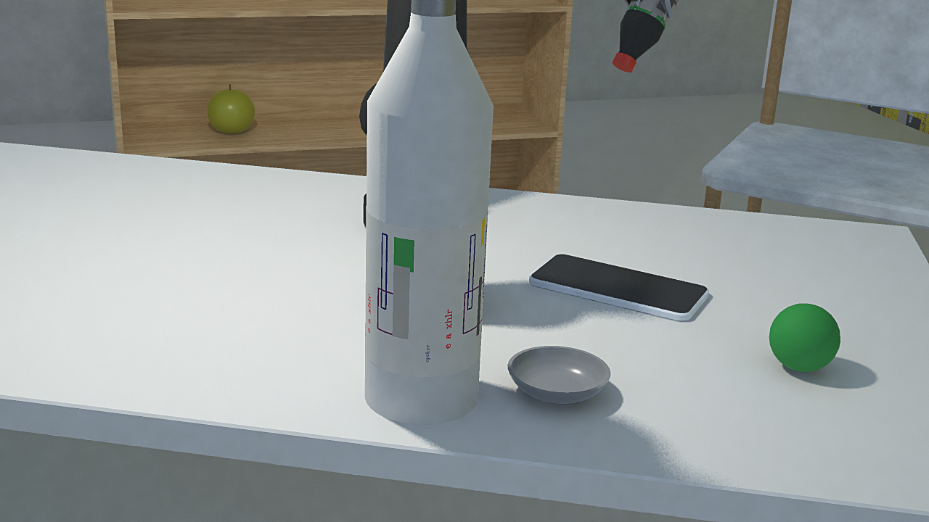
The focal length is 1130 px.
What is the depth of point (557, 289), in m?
1.066
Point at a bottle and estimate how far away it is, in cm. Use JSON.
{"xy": [426, 224], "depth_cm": 77.3}
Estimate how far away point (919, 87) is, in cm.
212.3
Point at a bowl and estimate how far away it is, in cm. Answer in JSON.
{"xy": [558, 373], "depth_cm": 90.7}
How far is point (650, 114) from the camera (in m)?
4.115
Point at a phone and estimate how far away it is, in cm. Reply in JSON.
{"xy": [620, 287], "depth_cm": 106.4}
